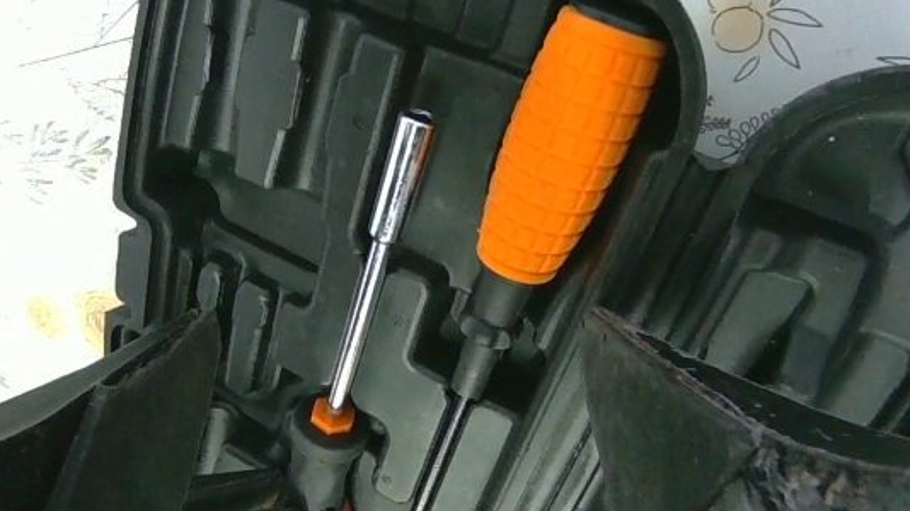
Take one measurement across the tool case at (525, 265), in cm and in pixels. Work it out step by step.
True size ≈ 19.4 cm
Edge pixels: (119, 240), (855, 287)
Apparent size = √((855 − 119)² + (287 − 240)²) = 737 px
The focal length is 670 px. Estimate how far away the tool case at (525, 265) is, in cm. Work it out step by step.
Depth = focal length × true size / apparent size = 670 × 19.4 / 737 = 17.6 cm
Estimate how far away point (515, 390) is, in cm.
17.9
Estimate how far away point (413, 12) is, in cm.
16.1
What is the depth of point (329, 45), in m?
0.171
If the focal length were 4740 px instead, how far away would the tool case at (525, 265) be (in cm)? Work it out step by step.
Depth = focal length × true size / apparent size = 4740 × 19.4 / 737 = 124.8 cm
